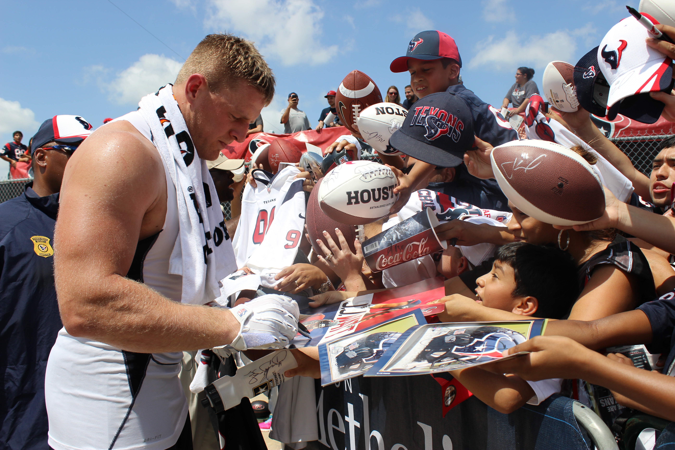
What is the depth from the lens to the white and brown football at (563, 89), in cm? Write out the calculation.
Edge pixels: (556, 60), (562, 111)
Actual span parallel to the image plane: about 35.6 cm
Apparent span = sqrt((562 - 556)^2 + (111 - 60)^2) = 51 px
Focal length: about 430 px
Distance = focal length * actual span / apparent span = 430 * 35.6 / 51 = 300.2 cm
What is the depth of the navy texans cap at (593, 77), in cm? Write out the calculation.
Edge pixels: (584, 55), (602, 117)
Actual span parallel to the image plane: about 34.0 cm
Apparent span = sqrt((602 - 584)^2 + (117 - 55)^2) = 65 px
Distance = focal length * actual span / apparent span = 430 * 34.0 / 65 = 224.9 cm
